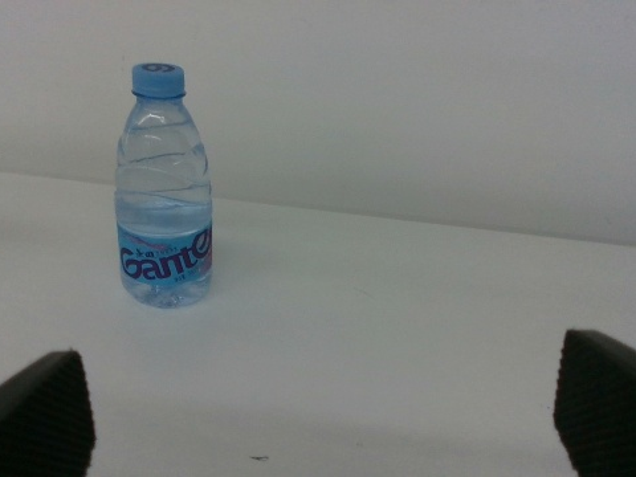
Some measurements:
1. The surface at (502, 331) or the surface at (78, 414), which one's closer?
The surface at (78, 414)
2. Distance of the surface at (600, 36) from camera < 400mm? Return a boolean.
False
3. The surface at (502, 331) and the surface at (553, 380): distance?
55mm
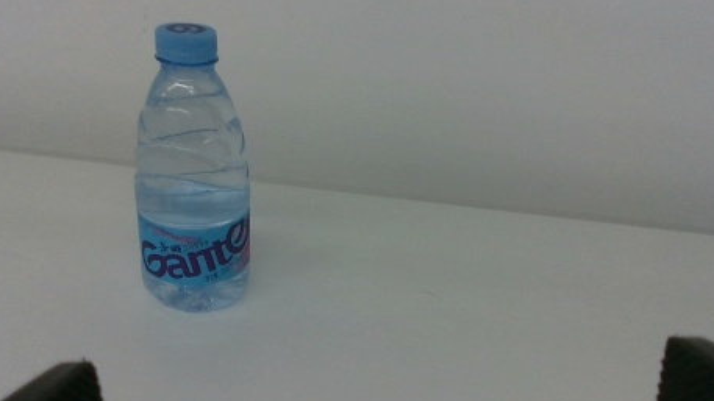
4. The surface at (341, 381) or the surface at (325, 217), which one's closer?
The surface at (341, 381)
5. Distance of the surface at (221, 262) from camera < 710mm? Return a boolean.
True
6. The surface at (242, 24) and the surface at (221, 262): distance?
271mm
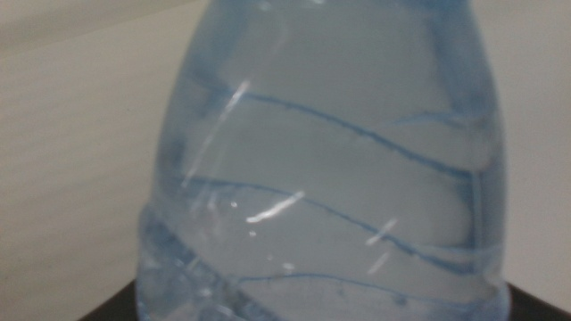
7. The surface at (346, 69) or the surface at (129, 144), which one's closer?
The surface at (129, 144)
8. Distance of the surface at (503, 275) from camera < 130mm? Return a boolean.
False
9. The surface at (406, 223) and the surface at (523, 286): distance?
76mm
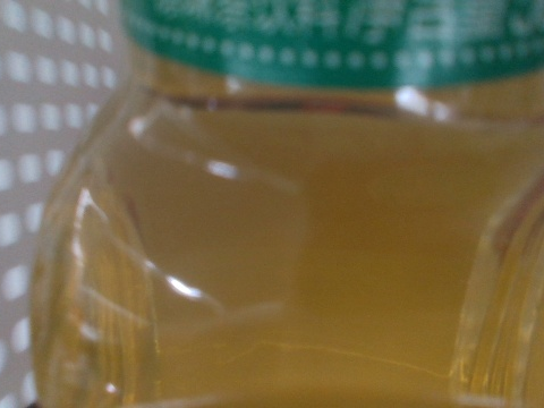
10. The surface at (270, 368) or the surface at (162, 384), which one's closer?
The surface at (162, 384)
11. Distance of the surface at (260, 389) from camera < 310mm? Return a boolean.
True
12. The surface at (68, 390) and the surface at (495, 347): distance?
171mm
